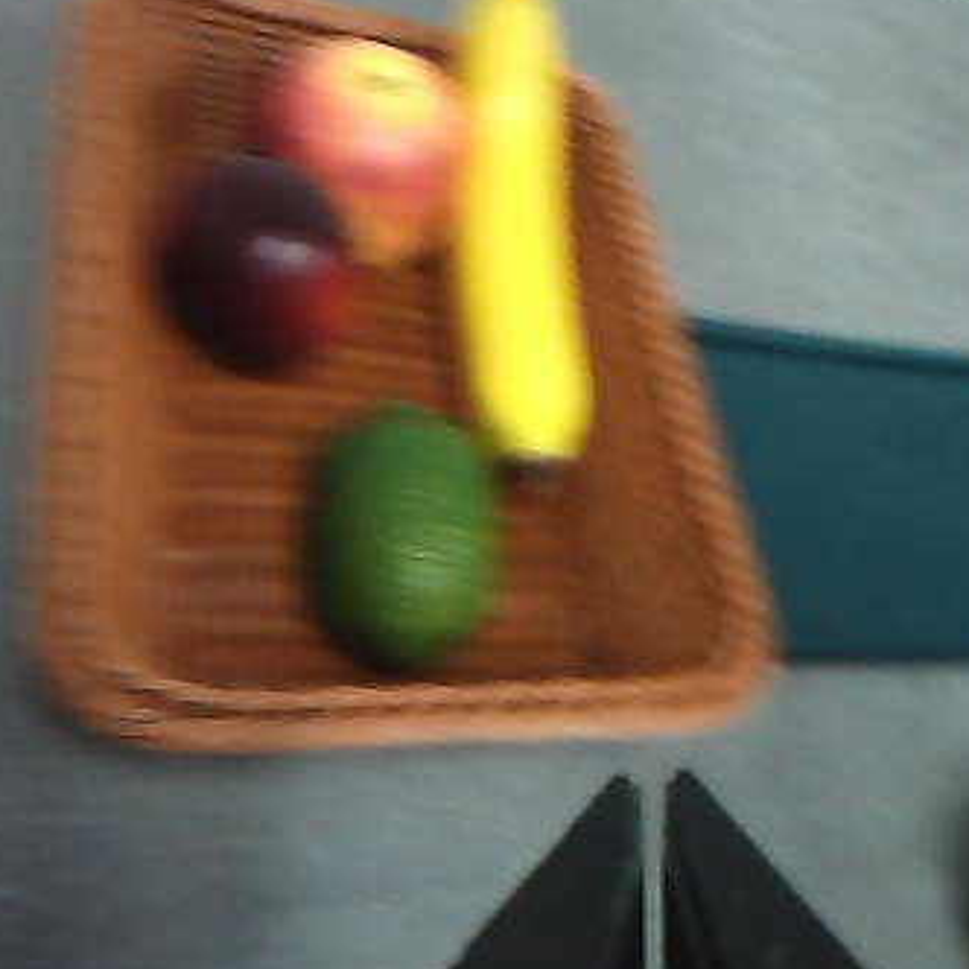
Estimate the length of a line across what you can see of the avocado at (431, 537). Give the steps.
True size: about 5.2 cm
Edges: (310, 537), (497, 537)
Size in the image = 497 - 310 = 187 px
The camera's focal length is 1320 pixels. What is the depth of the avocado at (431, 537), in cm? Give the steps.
Depth = focal length * true size / size in the image = 1320 * 5.2 / 187 = 36.7 cm
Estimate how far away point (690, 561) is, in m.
0.41
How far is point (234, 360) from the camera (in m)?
0.42
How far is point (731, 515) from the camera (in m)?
0.41
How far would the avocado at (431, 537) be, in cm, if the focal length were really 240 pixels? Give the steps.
Depth = focal length * true size / size in the image = 240 * 5.2 / 187 = 6.7 cm
